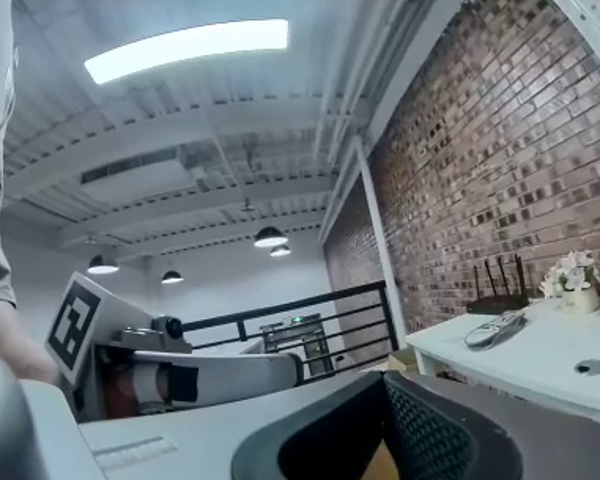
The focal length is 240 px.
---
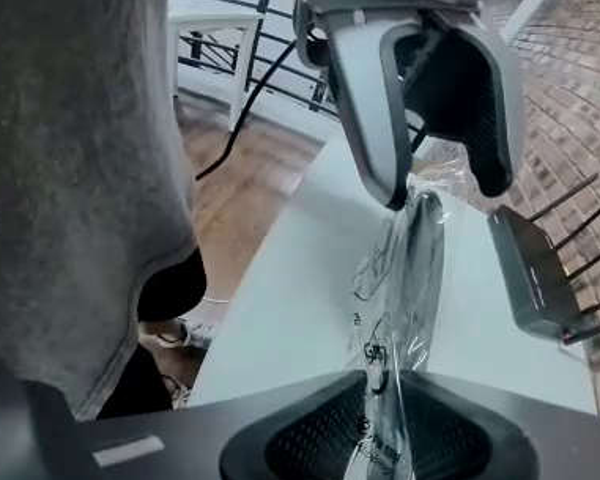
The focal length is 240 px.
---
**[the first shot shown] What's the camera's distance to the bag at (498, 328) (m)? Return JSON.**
{"value_m": 0.494}

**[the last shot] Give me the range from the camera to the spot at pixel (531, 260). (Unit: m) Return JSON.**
{"value_m": 0.260}

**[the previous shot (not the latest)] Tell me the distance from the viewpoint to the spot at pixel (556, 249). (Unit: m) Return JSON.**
{"value_m": 0.568}

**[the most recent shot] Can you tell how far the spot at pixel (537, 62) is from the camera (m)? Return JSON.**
{"value_m": 0.598}

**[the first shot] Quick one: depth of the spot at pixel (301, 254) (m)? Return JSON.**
{"value_m": 5.265}

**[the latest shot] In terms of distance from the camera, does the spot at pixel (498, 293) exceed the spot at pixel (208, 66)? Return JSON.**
{"value": false}

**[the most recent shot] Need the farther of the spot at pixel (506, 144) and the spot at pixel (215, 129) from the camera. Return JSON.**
{"value": "spot at pixel (215, 129)"}

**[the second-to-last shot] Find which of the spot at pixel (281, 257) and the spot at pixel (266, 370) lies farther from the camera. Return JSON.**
{"value": "spot at pixel (281, 257)"}

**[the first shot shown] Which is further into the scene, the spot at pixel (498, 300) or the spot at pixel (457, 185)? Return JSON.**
{"value": "spot at pixel (457, 185)"}

